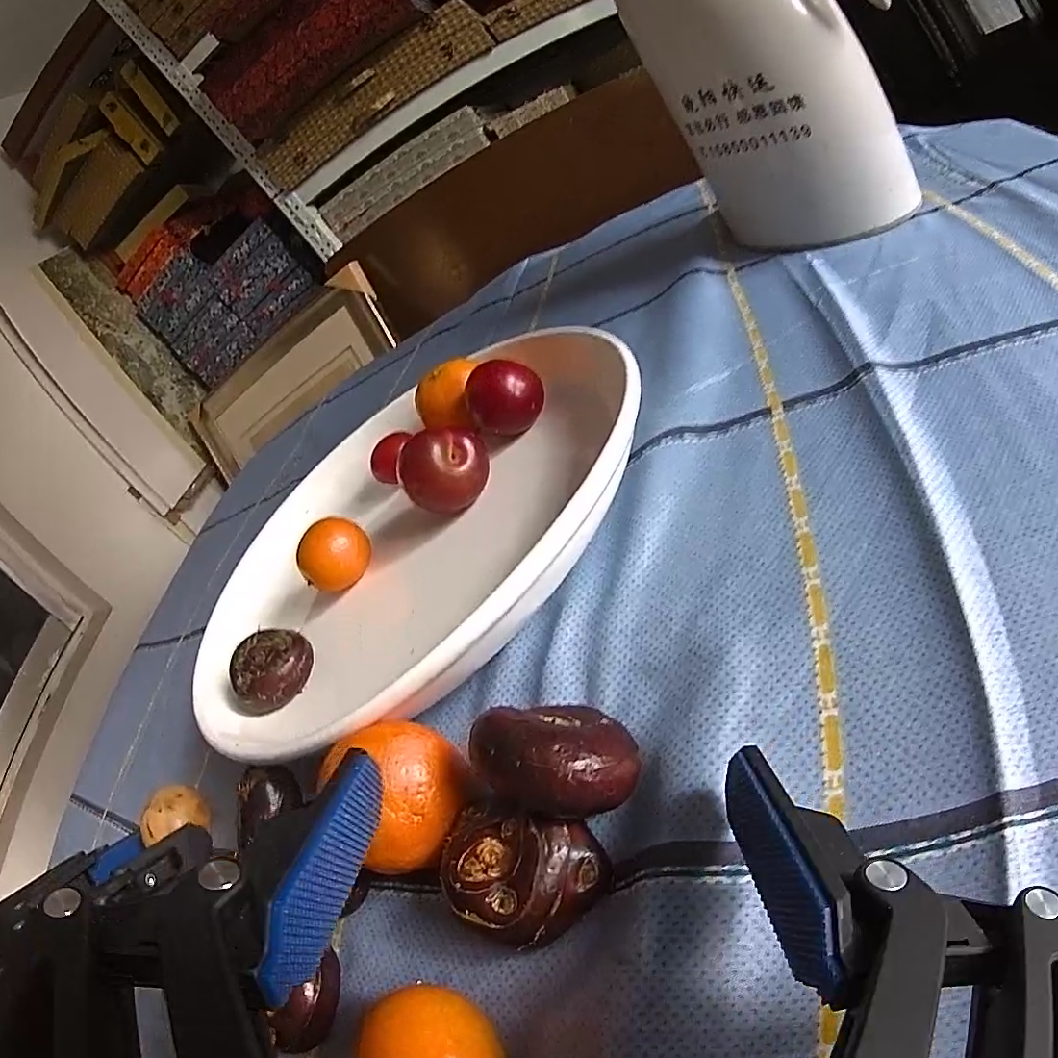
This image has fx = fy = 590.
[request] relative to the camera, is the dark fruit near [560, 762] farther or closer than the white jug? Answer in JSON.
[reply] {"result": "closer"}
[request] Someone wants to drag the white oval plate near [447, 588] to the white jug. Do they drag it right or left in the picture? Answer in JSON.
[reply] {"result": "right"}
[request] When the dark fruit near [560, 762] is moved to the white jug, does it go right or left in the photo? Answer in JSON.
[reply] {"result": "right"}
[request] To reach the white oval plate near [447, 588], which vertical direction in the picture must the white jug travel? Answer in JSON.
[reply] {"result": "down"}
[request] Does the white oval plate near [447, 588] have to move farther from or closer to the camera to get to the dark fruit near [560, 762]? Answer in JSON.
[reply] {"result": "closer"}
